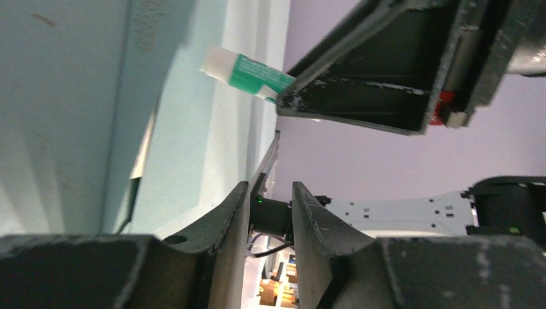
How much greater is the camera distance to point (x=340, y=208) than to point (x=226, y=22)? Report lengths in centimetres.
17.5
